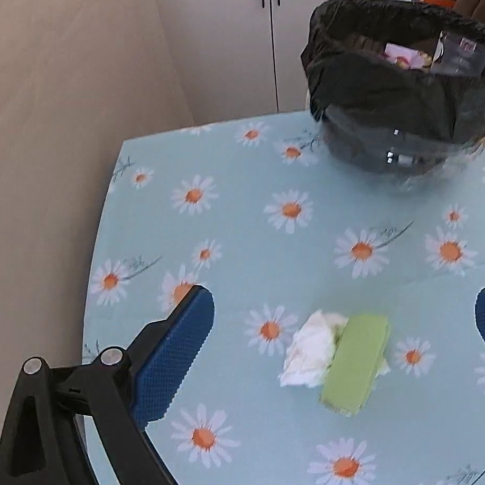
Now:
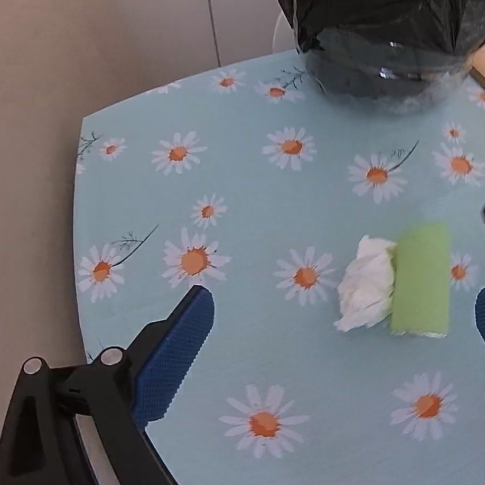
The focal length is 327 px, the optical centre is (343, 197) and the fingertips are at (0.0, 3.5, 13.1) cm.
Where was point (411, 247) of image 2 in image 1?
[354, 330]
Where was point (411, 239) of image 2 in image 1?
[357, 322]
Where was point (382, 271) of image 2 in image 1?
[322, 345]
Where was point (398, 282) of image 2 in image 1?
[336, 357]
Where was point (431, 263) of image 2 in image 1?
[366, 349]
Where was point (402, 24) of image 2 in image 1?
[393, 112]
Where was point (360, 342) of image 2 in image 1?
[297, 397]
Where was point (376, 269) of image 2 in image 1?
[318, 342]
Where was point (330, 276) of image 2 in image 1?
[290, 334]
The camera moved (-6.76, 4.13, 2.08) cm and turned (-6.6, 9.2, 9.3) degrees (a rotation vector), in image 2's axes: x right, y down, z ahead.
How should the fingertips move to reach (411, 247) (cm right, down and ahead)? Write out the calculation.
Match in image 1: (354, 330)
Lens distortion: small
Corrected for the turn = (354, 330) rotated by (6.6, -9.2, -9.3) degrees = (320, 289)
Disparity in x = 320 − 411 = -91 px
Pixels from centre = 320 − 343 = -23 px
Depth = (focal length × move right − pixels from centre × move ahead) ÷ disparity = (327 × (-6.76) − (-23) × 2.08) ÷ (-91) = (-2210.52 − (-47.84)) ÷ (-91) = -2162.68 ÷ (-91) = 23.8 cm
Right of the camera = (x − centre x) × depth ÷ focal length = (411 − 343) × 23.8 ÷ 327 = 4.9 cm
Down from the camera = (y − centre y) × depth ÷ focal length = (247 − 197) × 23.8 ÷ 327 = 3.6 cm
Offset = (right, down, depth) − fingertips = (4.9, 3.6, 23.8) − (0.0, 3.5, 13.1) = (4.9, 0.1, 10.7) cm
Would closing now pinch that exact spot? no
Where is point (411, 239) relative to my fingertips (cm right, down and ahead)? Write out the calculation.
Match in image 1: (357, 322)
Lens distortion: small
Corrected for the turn = (357, 322) rotated by (6.6, -9.2, -9.3) degrees = (321, 281)
Disparity in x = 321 − 411 = -90 px
Pixels from centre = 321 − 343 = -22 px
Depth = (focal length × move right − pixels from centre × move ahead) ÷ disparity = (327 × (-6.76) − (-22) × 2.08) ÷ (-90) = (-2210.52 − (-45.76)) ÷ (-90) = -2164.76 ÷ (-90) = 24.1 cm
Right of the camera = (x − centre x) × depth ÷ focal length = (411 − 343) × 24.1 ÷ 327 = 5.0 cm
Down from the camera = (y − centre y) × depth ÷ focal length = (239 − 197) × 24.1 ÷ 327 = 3.1 cm
Offset = (right, down, depth) − fingertips = (5.0, 3.1, 24.1) − (0.0, 3.5, 13.1) = (5.0, -0.4, 11.0) cm
Would closing now pinch that exact spot? no
